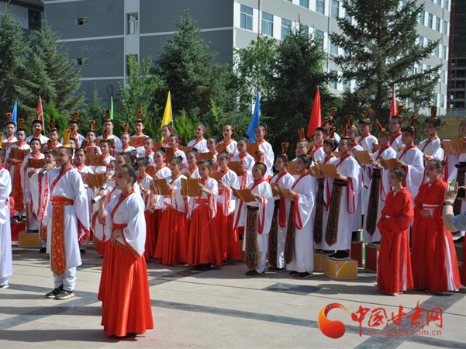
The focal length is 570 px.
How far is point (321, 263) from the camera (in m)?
9.742
